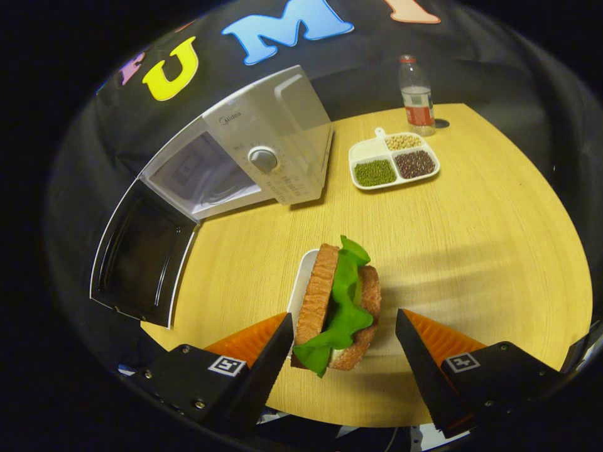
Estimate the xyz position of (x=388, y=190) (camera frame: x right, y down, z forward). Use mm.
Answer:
(136, -66, 292)

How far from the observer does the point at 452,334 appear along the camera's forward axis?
75mm

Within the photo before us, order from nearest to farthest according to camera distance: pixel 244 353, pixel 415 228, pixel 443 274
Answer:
pixel 244 353 < pixel 443 274 < pixel 415 228

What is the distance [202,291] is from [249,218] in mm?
219

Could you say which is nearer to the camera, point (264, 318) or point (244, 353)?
point (244, 353)

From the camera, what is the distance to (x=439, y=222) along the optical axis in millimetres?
220

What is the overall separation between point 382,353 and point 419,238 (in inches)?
6.74

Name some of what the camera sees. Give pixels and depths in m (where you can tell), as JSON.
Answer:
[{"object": "round light-wood table", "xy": [472, 251], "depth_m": 0.174}, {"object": "small white tray", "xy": [301, 289]}, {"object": "red label", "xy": [420, 115], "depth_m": 0.279}, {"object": "white box-shaped microwave oven", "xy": [252, 157], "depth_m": 0.264}]

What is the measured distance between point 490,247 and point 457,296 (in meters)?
0.086

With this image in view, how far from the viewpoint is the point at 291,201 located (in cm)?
35.6

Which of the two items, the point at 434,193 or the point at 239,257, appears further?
the point at 239,257

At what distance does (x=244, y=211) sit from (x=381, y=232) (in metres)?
0.323

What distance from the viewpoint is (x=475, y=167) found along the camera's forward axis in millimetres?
225

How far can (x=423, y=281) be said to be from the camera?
19.3 centimetres

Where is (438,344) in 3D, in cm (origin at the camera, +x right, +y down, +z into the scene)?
(6.9, 7.4, 7.0)

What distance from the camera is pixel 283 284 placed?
0.295 metres

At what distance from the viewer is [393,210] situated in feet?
0.880

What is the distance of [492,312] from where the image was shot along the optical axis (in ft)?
0.401
